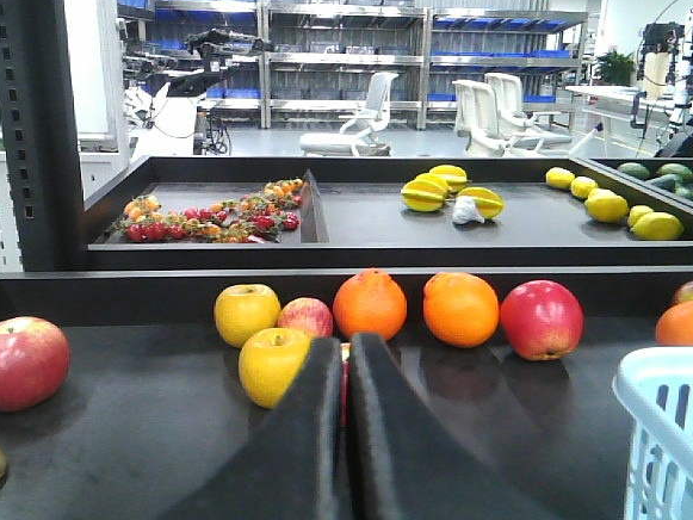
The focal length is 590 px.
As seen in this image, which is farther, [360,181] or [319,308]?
[360,181]

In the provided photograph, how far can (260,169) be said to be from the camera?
4.883ft

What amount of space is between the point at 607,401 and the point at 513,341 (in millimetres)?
116

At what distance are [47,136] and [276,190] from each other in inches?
25.21

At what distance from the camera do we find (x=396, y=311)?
72.4 cm

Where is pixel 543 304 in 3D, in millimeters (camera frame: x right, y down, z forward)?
(224, 51, 684)

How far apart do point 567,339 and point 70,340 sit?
58.8cm

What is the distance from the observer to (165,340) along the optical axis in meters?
0.745

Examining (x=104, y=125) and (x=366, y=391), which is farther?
(x=104, y=125)

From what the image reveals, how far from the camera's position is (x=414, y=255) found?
2.924 ft

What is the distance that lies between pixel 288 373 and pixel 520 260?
1.537 ft

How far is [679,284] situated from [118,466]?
0.739 m

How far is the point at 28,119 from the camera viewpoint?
71.3 centimetres

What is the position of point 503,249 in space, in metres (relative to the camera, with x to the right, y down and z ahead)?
(0.237, -0.016, 0.899)

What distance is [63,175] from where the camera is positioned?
0.765m

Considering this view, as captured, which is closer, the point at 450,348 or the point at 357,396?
the point at 357,396

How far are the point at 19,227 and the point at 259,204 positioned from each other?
50.9cm

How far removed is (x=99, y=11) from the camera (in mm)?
1229

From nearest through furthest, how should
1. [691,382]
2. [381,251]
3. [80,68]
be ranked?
1. [691,382]
2. [381,251]
3. [80,68]

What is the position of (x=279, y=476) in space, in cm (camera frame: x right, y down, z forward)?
(-0.8, 2.6, 7.2)

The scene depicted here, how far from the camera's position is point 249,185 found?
1479 millimetres

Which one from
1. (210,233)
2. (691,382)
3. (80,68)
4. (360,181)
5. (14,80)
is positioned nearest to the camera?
(691,382)

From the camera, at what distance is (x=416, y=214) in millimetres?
1283
